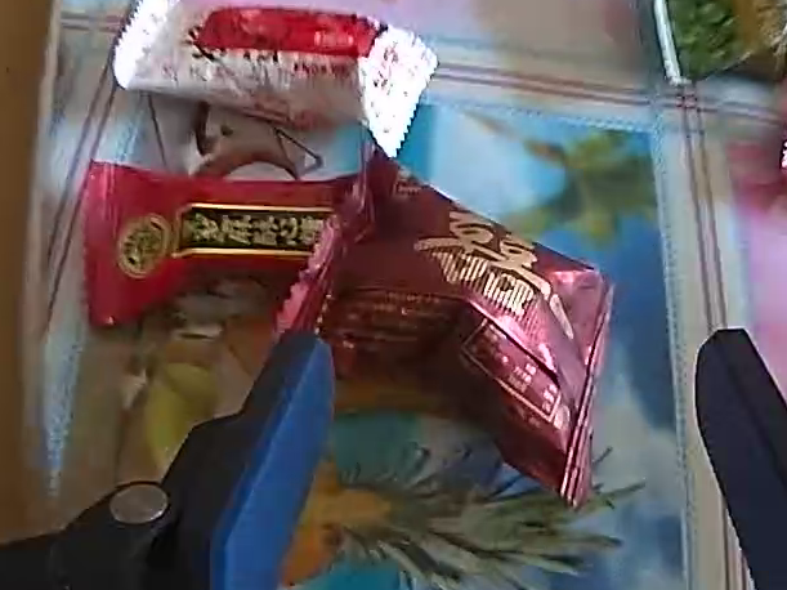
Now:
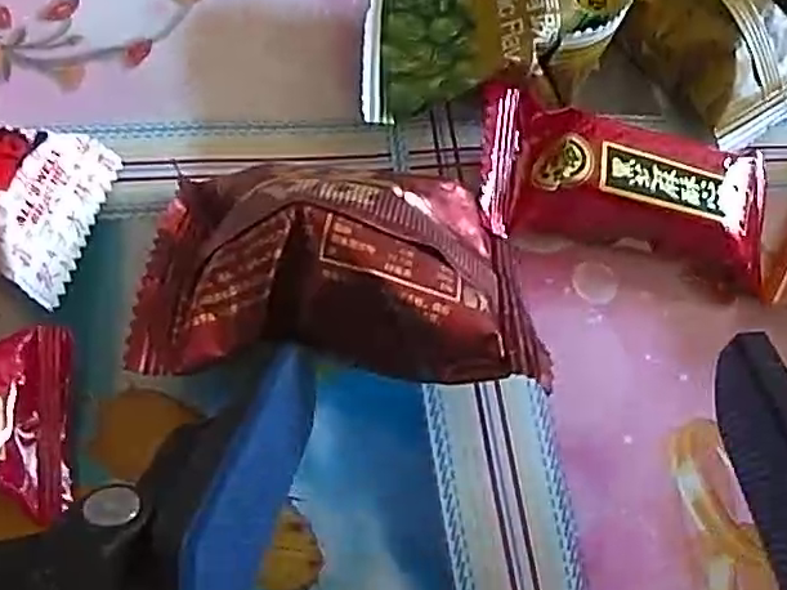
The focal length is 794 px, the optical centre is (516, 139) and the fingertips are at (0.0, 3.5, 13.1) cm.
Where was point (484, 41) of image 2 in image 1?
[746, 27]
